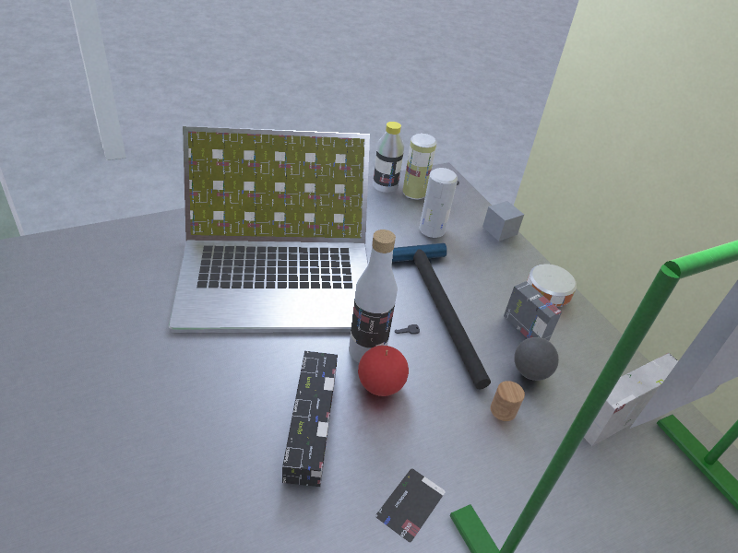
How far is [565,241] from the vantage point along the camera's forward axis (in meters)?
1.483

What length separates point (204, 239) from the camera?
42.72 inches

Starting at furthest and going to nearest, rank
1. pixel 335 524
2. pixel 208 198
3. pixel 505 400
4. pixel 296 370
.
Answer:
pixel 208 198
pixel 296 370
pixel 505 400
pixel 335 524

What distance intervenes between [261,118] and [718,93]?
2115 mm

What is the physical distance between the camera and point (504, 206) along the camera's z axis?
3.922 feet

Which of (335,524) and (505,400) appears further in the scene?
(505,400)

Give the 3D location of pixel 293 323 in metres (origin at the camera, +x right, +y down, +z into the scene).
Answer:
(-0.121, 0.076, 0.954)

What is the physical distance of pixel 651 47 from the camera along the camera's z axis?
1.146m

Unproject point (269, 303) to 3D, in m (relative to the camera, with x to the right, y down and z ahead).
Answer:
(-0.164, 0.045, 0.982)

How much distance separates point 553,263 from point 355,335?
82.6 centimetres

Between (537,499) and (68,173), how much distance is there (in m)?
2.267

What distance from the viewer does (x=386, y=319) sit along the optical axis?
0.861 m

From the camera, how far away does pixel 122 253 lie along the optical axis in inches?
41.51

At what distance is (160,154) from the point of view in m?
2.473

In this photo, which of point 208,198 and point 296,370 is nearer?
point 296,370

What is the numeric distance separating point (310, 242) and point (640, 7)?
784 mm

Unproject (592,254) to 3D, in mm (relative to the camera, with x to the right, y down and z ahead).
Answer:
(531, -51, 1408)

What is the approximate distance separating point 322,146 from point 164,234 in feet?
1.107

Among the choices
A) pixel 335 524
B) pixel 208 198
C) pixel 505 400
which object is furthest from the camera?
pixel 208 198

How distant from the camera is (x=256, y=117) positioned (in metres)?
2.792

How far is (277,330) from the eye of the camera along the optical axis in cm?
94.7

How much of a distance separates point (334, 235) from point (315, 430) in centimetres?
43.7

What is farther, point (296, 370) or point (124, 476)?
point (296, 370)
